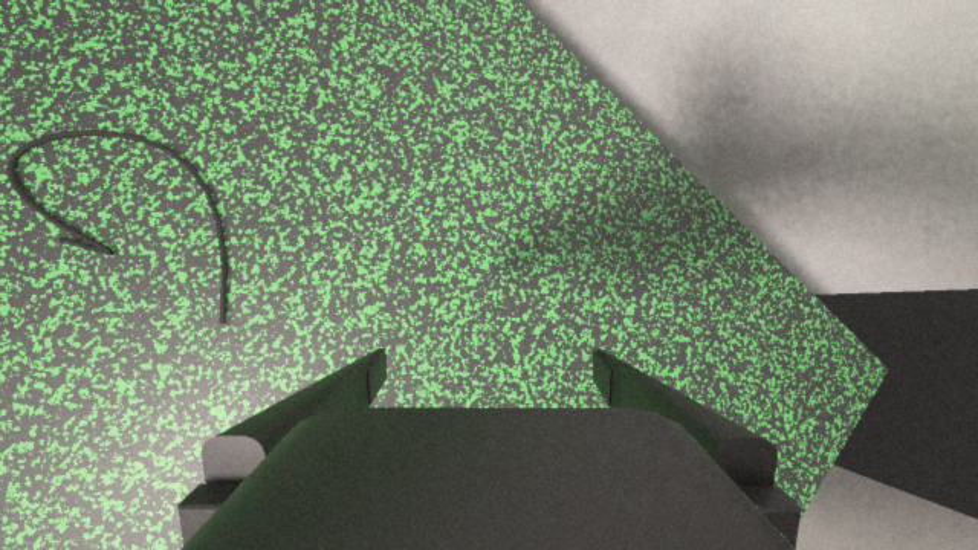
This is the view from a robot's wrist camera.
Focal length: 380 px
**offset fingertips→point x=861, y=251, gripper frame, all three axes
Answer in centimeters. Format: JSON Count left and up and forward as positive.**
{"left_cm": -35.7, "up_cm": 2.2, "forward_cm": 22.5}

**sideways and vertical correction to aim the gripper at point x=133, y=31, in centimeters? Format: JSON Positive means left and up.**
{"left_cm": 22.1, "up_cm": 16.9}

**Would a 18 cm advance of the TCP along its approach vector fall short of point x=804, y=475? Format: JSON**
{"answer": false}

